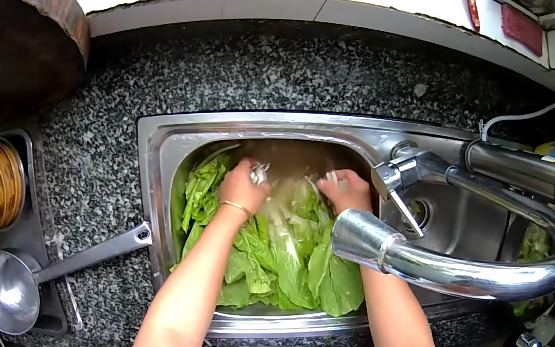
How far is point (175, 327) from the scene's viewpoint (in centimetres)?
30.5

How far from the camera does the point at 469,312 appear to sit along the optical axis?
49.4 cm

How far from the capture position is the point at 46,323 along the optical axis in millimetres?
395

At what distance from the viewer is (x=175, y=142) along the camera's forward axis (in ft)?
1.375

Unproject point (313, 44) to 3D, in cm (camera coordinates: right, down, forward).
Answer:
(5.0, -18.2, 39.2)

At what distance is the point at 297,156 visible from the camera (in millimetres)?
537

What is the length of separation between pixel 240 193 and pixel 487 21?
0.428 m

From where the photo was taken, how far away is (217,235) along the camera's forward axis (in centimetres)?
40.4

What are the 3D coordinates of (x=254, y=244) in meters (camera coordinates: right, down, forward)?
(-0.040, 0.121, 0.505)

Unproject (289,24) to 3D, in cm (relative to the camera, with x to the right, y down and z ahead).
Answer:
(1.5, -18.0, 33.0)

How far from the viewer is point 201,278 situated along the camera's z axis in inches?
14.31

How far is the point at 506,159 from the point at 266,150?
1.289ft

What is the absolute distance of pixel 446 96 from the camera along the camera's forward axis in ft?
1.371

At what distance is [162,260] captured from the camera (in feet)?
1.425
